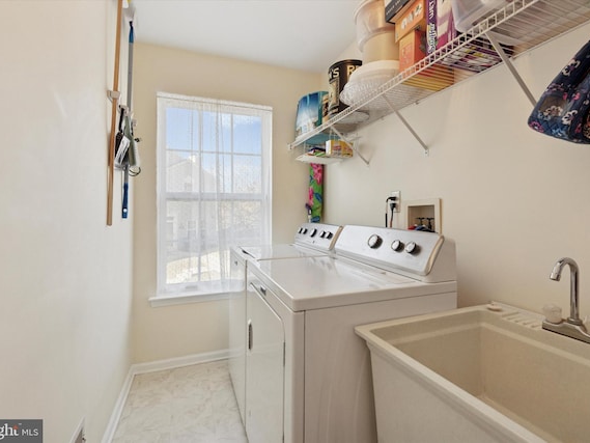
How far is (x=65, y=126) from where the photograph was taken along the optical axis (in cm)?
107

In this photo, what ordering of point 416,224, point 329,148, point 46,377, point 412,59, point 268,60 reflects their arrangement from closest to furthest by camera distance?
point 46,377, point 412,59, point 416,224, point 329,148, point 268,60

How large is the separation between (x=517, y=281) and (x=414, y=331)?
51 centimetres

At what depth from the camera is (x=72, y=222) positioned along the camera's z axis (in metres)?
1.15

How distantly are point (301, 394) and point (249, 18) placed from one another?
2.32m

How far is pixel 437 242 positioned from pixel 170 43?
2.54m

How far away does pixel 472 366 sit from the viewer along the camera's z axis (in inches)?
41.7

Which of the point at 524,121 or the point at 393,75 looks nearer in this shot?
the point at 524,121

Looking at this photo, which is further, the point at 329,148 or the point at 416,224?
the point at 329,148

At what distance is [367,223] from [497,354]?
1.17 metres

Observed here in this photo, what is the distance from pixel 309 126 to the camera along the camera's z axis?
2.36 metres

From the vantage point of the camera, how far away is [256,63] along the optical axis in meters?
2.69

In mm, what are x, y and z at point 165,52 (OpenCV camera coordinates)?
(-1075, -1407, 2459)

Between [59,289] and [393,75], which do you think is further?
[393,75]

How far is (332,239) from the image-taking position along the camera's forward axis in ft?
5.88

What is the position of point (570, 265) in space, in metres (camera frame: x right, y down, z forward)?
(0.83, 0.13, 0.85)

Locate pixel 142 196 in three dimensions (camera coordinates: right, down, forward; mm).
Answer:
(-1237, -203, 2410)

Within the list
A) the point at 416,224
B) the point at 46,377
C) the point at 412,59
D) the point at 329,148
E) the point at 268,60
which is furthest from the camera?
the point at 268,60

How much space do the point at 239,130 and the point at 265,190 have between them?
58 centimetres

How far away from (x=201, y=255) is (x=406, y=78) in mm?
2015

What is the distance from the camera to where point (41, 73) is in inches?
35.4

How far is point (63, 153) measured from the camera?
3.50 feet

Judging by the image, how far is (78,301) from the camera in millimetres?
1210
